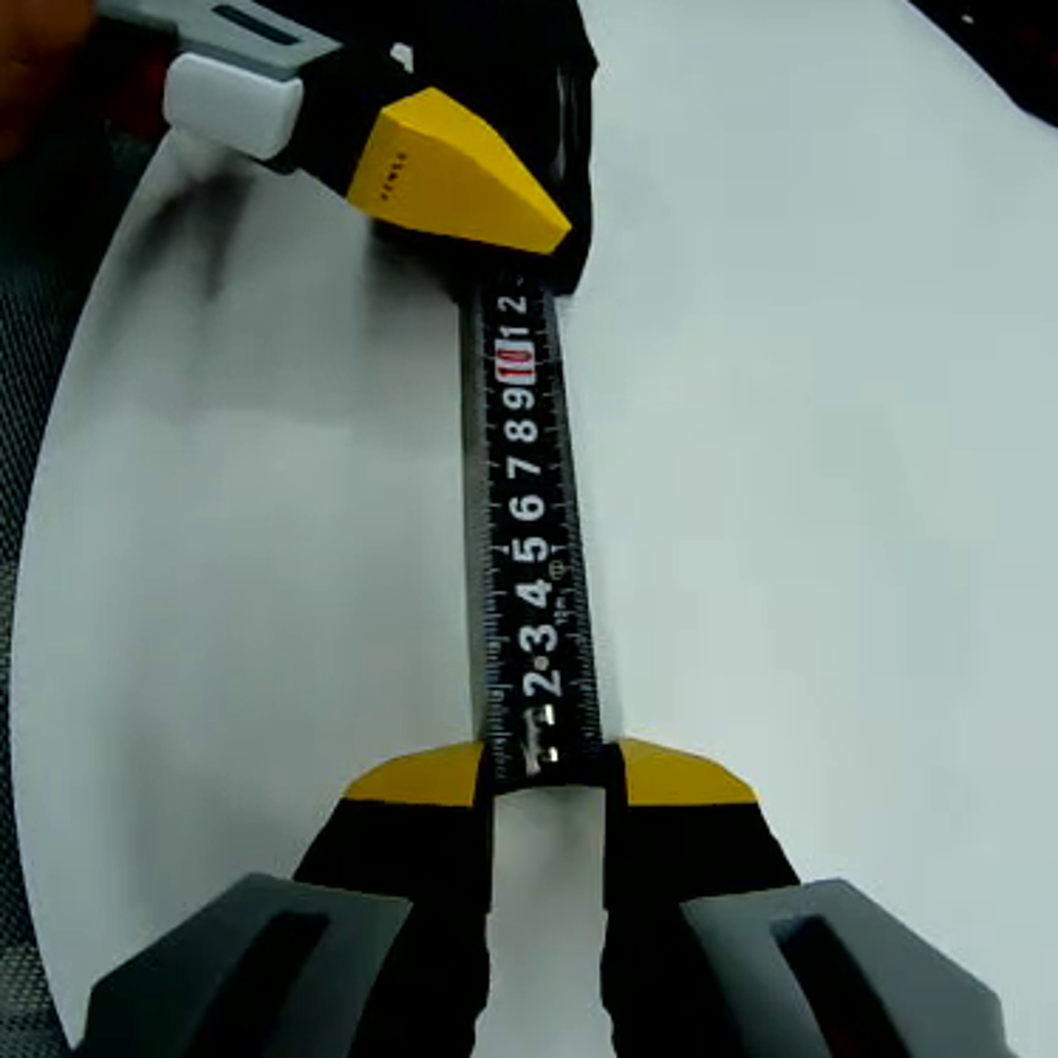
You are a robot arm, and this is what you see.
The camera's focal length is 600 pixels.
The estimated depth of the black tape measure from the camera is 11cm.
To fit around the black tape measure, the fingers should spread 2cm.
